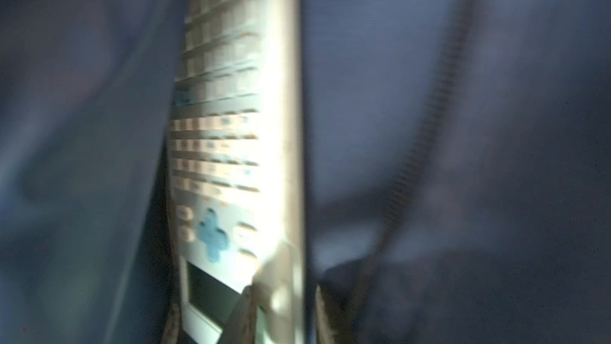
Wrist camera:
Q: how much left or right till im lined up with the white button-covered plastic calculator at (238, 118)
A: left by 0.018 metres
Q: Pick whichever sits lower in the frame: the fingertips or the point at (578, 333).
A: the point at (578, 333)
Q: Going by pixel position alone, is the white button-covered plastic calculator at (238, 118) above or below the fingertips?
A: above
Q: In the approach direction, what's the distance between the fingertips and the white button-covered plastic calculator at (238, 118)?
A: about 0.038 metres
